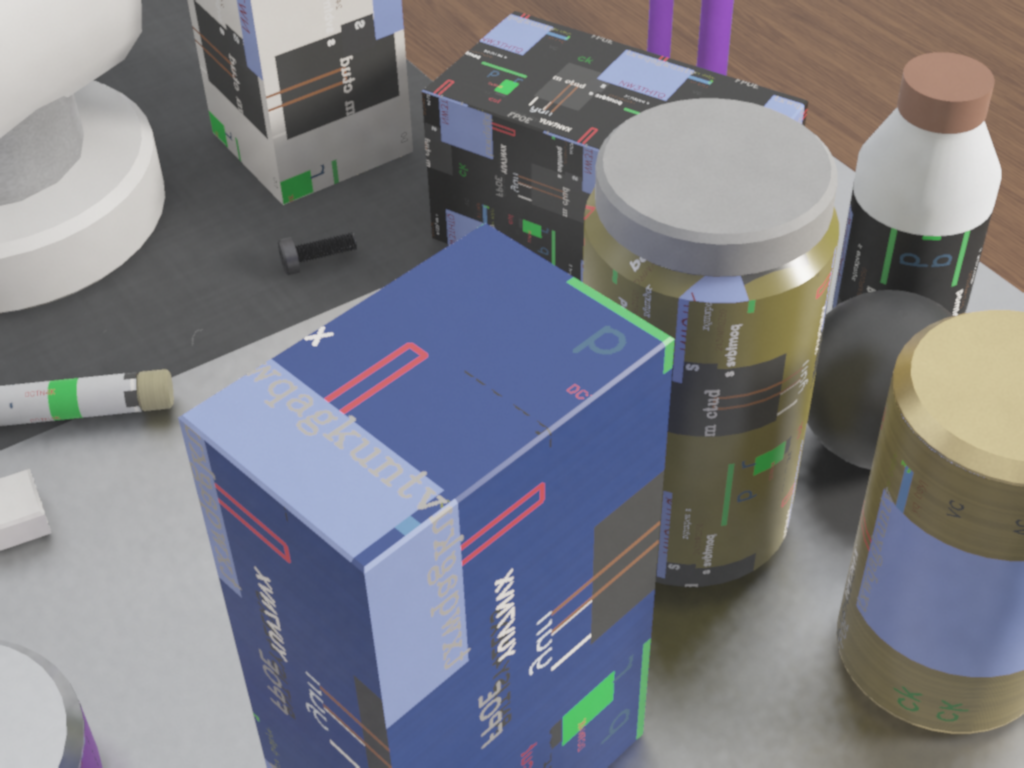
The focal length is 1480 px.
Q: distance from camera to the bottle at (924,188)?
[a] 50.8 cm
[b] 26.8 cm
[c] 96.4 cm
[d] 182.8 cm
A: a
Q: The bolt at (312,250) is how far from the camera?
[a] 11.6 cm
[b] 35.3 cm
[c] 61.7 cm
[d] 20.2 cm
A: c
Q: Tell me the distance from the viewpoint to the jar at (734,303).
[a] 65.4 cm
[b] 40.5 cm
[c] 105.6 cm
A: b
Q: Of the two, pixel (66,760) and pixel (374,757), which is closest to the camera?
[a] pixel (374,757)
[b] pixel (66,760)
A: a
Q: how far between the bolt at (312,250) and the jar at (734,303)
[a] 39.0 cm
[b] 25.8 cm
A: b
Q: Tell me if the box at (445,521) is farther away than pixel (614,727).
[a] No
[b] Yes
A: a
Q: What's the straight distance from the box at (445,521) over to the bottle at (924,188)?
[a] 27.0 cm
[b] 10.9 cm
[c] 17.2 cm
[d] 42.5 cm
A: a
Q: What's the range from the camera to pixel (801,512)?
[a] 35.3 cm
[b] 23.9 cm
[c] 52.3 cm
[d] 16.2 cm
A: c
